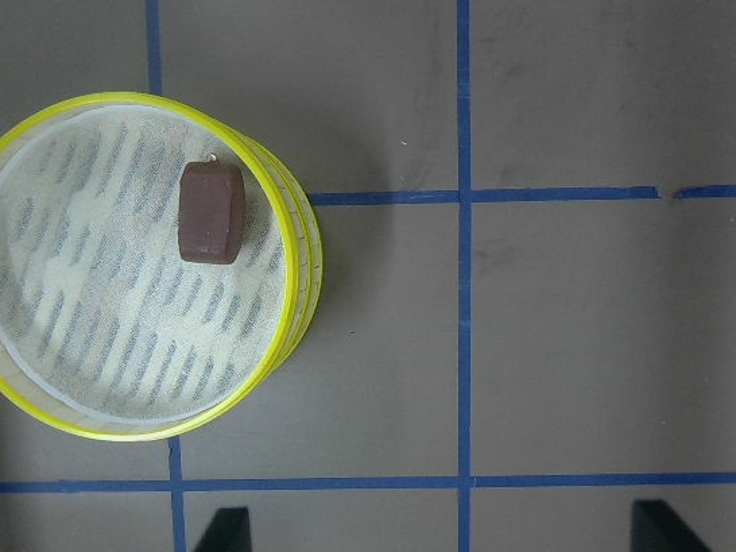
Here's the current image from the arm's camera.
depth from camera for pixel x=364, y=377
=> 20.3 inches
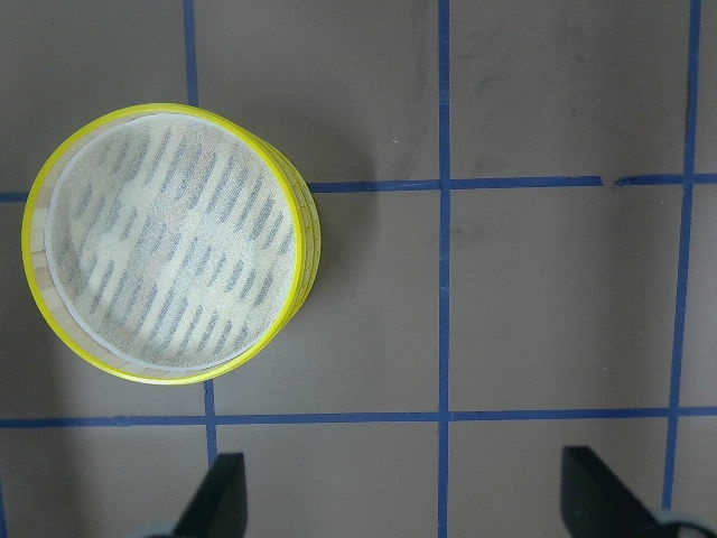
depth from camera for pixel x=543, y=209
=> 19.9 inches
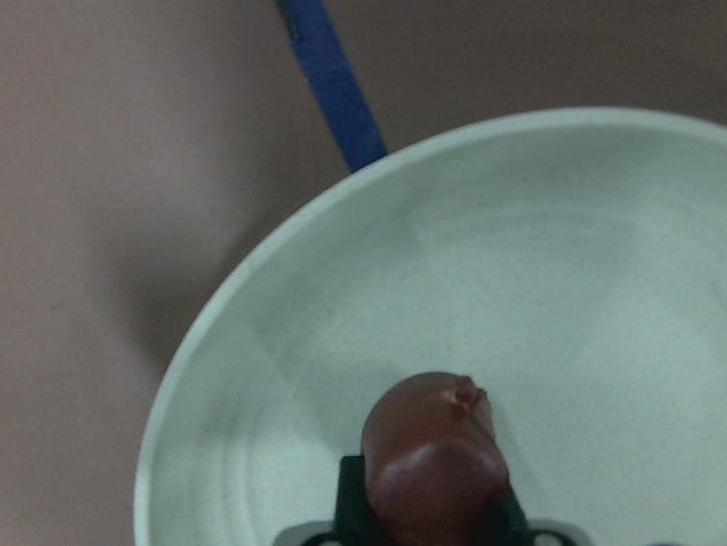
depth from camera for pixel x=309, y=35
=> 5.5 inches
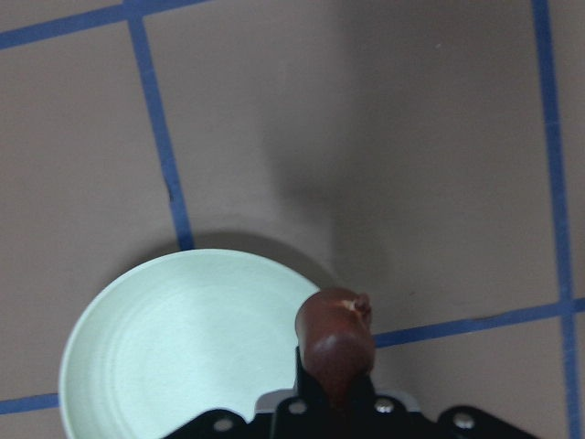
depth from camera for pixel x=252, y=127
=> 10.5 inches
